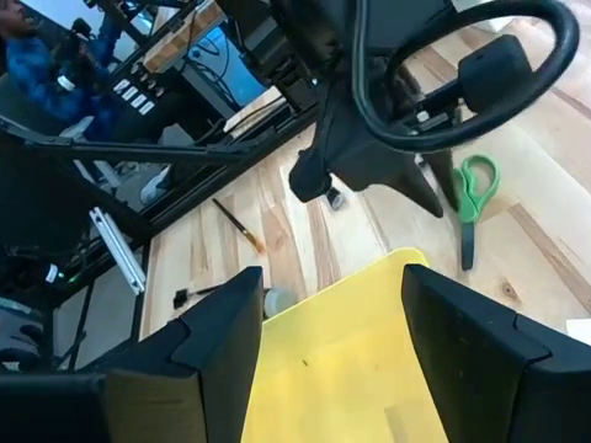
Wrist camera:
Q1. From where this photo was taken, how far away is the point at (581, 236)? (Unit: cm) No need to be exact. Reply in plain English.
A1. From the lens, the point at (581, 236) is about 30 centimetres away.

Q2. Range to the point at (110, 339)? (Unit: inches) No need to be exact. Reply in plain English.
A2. The distance between the lens and the point at (110, 339) is 88 inches.

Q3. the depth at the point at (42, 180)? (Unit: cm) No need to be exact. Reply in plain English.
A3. In camera coordinates, the point at (42, 180) has a depth of 58 centimetres.

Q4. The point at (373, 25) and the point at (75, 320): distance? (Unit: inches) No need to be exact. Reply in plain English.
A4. The point at (75, 320) lies at a distance from the point at (373, 25) of about 115 inches.

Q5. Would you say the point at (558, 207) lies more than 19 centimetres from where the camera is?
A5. Yep

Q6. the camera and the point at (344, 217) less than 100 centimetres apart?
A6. Yep

